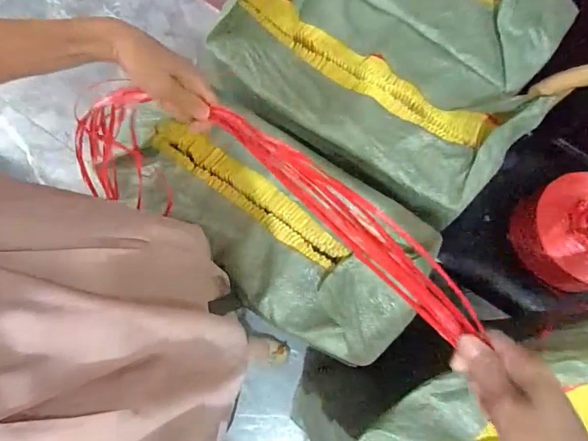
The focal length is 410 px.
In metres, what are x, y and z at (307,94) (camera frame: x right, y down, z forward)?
(0.022, -0.210, 0.689)

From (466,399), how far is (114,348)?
0.511 meters

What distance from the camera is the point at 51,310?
0.659 ft

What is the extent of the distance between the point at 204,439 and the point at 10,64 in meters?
0.418

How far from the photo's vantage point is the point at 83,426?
19.6 centimetres

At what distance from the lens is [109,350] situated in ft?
0.757

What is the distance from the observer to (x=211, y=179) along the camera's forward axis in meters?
0.660

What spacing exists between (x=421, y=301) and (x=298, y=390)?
3.352 ft

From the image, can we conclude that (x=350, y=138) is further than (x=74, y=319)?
Yes

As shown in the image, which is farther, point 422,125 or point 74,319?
point 422,125

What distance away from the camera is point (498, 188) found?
0.986 metres

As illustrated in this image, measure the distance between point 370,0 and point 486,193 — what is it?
0.543m

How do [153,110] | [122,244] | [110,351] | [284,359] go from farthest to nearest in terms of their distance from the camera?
1. [284,359]
2. [153,110]
3. [122,244]
4. [110,351]

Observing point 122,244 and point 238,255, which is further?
point 238,255

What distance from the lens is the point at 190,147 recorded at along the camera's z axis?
666 millimetres

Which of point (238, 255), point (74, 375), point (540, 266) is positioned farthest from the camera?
point (540, 266)

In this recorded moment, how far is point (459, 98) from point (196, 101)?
0.456 metres

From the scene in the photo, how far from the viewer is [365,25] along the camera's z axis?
0.720 m

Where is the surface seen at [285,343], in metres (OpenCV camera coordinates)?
(-0.025, 0.387, 1.297)

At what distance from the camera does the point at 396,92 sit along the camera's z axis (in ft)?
2.223

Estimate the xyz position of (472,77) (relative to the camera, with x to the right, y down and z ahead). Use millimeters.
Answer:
(302, -240, 690)

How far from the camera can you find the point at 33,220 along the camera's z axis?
0.723ft

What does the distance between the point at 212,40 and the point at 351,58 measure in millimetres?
238
